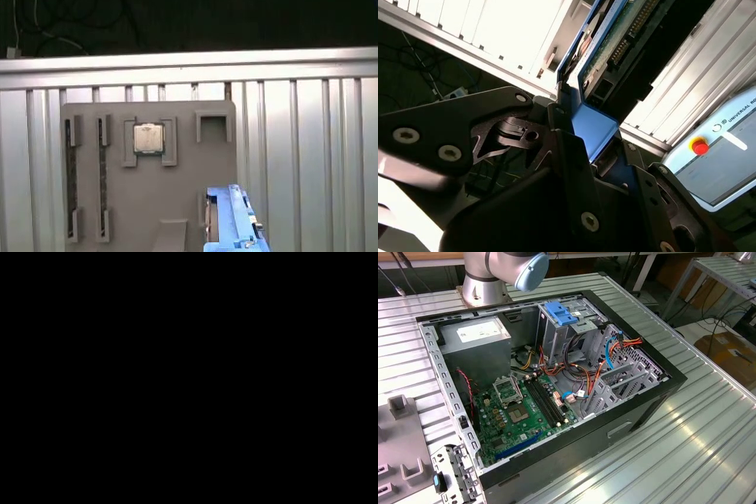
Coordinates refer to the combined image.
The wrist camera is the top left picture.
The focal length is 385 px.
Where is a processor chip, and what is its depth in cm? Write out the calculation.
Location: (148, 139)
Edges: (148, 123), (148, 154)
Span in the image = 154 - 123 = 31 px
True span ≈ 3.6 cm
Distance = focal length · true span / span in the image = 385 · 3.6 / 31 = 44.7 cm
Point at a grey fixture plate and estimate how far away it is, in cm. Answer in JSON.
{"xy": [148, 205], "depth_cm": 45.5}
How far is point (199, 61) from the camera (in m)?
0.461
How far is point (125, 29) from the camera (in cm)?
128.2
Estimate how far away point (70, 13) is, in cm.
127.8
